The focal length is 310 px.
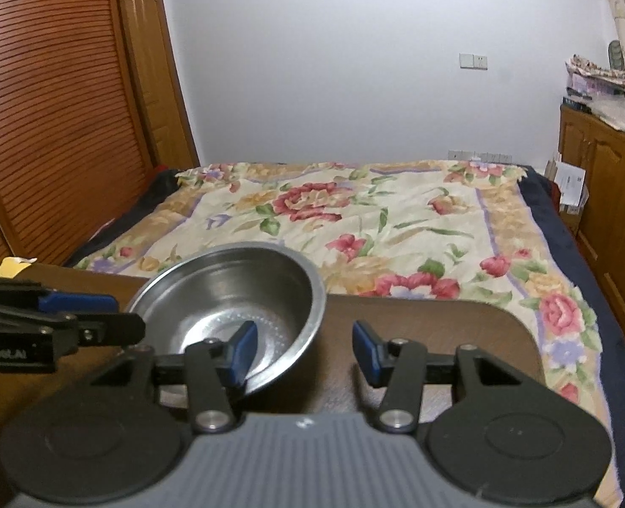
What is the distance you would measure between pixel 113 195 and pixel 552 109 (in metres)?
2.258

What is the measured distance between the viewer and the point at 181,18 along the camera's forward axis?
1545 mm

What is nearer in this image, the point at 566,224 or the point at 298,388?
the point at 298,388

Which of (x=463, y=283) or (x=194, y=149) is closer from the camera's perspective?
(x=463, y=283)

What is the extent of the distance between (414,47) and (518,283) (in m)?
1.462

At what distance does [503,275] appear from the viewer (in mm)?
577

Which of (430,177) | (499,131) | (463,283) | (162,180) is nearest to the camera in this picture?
(463,283)

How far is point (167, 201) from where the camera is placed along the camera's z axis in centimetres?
107.5

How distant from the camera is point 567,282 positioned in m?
0.515

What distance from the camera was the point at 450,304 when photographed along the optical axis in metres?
0.196

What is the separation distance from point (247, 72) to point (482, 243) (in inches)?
67.52

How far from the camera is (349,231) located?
80.7cm

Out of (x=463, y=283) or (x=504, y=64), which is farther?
(x=504, y=64)

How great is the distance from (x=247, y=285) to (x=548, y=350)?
508mm

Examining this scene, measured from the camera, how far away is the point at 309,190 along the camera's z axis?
1.053m

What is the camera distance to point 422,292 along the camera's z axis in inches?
23.06

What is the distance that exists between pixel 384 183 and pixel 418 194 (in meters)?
0.144

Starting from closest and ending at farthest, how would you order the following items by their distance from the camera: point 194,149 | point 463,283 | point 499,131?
point 463,283, point 499,131, point 194,149

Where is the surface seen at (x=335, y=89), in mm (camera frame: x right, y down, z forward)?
(136, -953, 1652)

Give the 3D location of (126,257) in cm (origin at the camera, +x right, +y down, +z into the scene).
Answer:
(-54.2, 1.0, 80.5)

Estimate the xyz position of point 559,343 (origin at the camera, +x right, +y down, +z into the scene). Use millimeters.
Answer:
(429, 154, 403)

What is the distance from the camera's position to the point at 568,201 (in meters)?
1.188

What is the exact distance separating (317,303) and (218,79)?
6.900ft
